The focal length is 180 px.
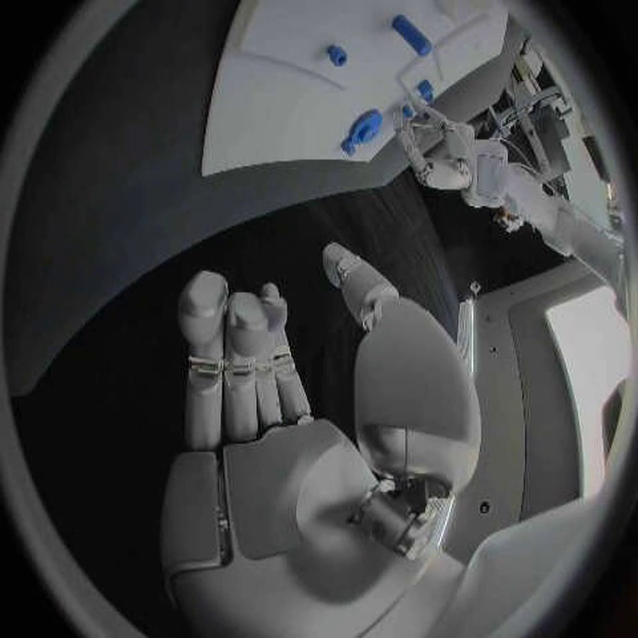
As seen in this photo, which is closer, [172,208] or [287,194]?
[172,208]

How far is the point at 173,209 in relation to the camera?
157 mm

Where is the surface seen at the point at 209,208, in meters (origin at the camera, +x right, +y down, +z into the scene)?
(-0.147, -0.124, 0.206)

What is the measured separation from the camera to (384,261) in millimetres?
1199

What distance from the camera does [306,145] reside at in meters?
0.208

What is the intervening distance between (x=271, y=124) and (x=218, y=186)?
3.67 inches

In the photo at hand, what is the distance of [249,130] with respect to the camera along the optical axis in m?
0.135

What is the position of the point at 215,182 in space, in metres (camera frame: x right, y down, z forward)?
(-0.122, -0.134, 0.176)

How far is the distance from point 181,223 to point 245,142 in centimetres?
12.3

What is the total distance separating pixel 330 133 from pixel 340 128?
0.72 inches

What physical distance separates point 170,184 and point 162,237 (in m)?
0.076

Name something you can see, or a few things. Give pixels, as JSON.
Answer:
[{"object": "longer blue cylinder", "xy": [411, 32]}, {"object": "small blue peg", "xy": [336, 56]}, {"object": "white task board", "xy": [286, 108]}, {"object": "black table", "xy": [120, 279]}]

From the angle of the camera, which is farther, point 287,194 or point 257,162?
point 287,194

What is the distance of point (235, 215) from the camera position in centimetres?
27.1

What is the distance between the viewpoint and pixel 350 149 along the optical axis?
9.70 inches

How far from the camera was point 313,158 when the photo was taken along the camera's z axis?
247 millimetres

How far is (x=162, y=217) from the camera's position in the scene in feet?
0.498
